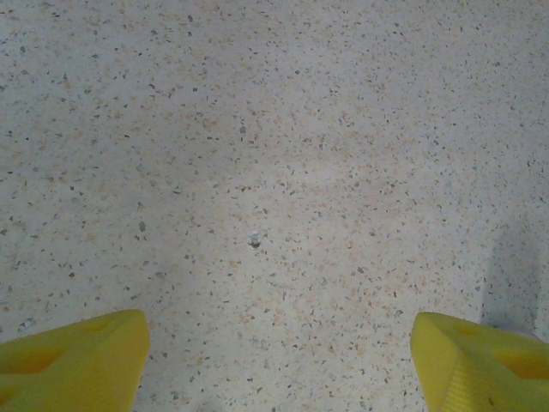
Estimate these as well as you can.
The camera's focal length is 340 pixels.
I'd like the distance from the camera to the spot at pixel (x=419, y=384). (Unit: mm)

Approximately 211 mm.

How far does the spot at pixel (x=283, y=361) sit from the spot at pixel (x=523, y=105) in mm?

They're about 308 mm apart.

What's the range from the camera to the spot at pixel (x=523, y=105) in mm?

Depth: 302 mm.

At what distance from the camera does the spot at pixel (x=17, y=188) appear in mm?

Somewhere near 170 mm.

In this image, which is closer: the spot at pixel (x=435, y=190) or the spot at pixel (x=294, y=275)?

The nearer one is the spot at pixel (x=294, y=275).

